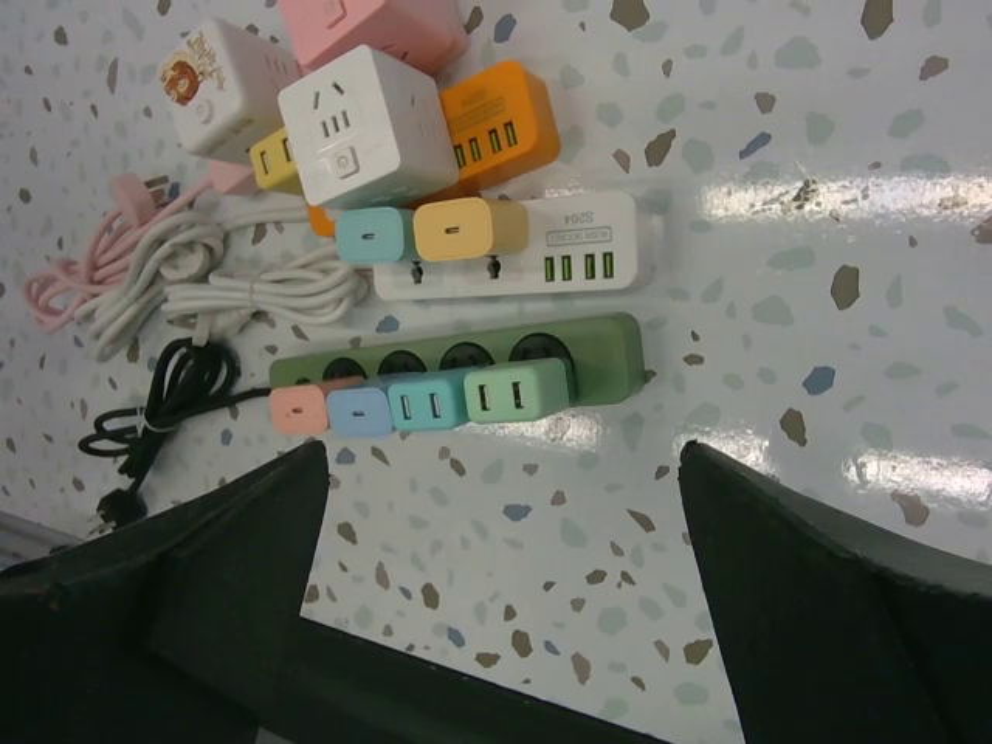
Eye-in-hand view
> Please tell me the depth of the pale green block-shaped plug as seen from the camera. [m] Just the number.
0.280
> I'm about to grab the pale green block-shaped plug. How wide is it (m)? Just the number.
0.026
> How far into the scene is the green power strip, counting from the camera (m)? Just the number.
0.308
> The pale green block-shaped plug, length end to end (m)? Just the number.
0.052
